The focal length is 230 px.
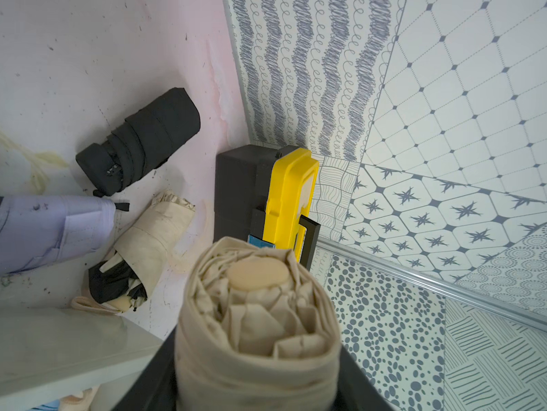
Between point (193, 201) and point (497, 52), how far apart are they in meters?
0.489

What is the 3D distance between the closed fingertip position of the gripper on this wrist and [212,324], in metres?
0.041

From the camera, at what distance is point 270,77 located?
46.9 cm

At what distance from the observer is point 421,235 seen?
65.9cm

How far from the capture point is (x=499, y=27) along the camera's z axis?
31.0 centimetres

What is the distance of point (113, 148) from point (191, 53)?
192 millimetres

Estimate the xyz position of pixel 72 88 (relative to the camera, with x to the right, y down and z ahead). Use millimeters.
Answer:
(-195, -107, 202)

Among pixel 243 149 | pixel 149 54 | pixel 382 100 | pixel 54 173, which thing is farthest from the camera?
pixel 243 149

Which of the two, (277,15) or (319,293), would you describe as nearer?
(319,293)

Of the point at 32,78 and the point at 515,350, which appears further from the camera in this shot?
the point at 515,350

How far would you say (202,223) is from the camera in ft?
1.551

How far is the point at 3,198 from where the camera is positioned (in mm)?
159

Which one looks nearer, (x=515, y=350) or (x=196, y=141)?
(x=196, y=141)

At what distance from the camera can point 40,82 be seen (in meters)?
0.179

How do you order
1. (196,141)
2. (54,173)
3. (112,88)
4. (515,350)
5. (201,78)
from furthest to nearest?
(515,350) → (196,141) → (201,78) → (112,88) → (54,173)

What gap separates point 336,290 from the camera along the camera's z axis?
2.643 ft

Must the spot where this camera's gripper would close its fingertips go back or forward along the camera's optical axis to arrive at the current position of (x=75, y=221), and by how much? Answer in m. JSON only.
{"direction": "forward", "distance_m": 0.095}

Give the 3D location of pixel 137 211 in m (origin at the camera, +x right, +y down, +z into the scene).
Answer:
(-0.194, 0.007, 0.309)

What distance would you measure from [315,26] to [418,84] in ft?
0.611

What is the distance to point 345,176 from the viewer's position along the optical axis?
0.603m

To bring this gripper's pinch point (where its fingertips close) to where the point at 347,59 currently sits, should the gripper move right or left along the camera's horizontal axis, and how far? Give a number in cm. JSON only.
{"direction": "right", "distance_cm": 13.1}

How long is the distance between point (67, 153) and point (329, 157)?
0.500 metres

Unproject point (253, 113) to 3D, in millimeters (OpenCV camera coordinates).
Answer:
(-53, -211, 560)

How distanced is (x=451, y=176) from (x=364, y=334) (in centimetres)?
48.4

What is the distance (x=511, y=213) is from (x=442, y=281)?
0.339m

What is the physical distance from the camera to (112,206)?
229 mm

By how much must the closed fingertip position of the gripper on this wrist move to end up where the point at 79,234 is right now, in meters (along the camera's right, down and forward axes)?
(-0.175, -0.022, 0.106)
